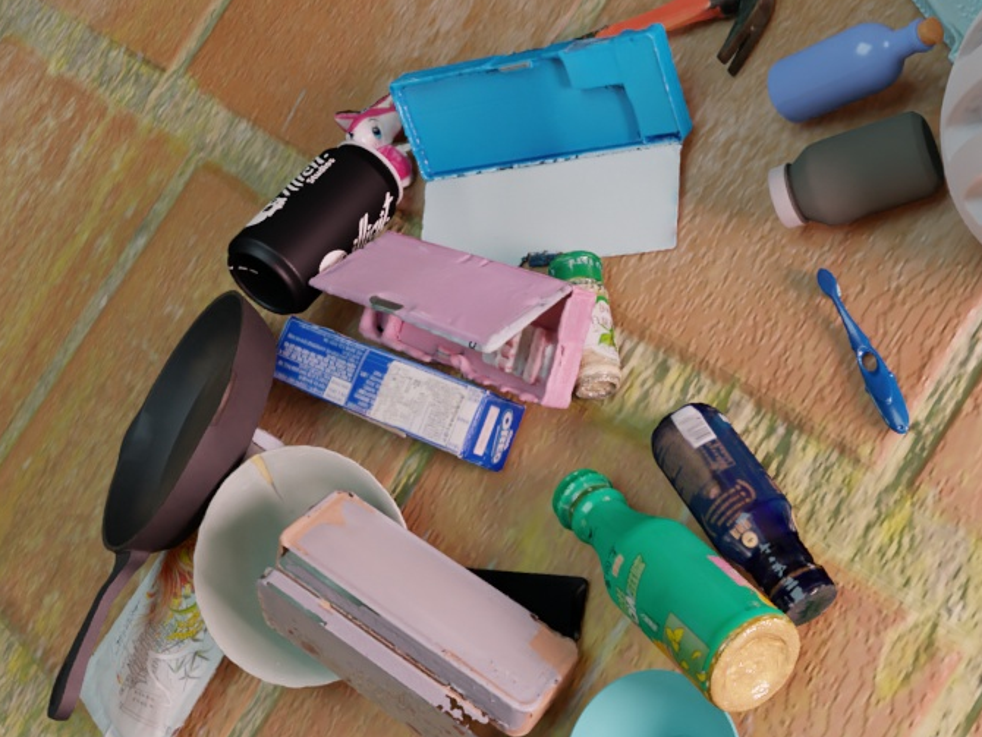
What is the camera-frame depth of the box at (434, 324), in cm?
99.4
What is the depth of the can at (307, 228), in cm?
110.3
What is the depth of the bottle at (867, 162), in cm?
91.0
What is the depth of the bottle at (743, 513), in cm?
86.3
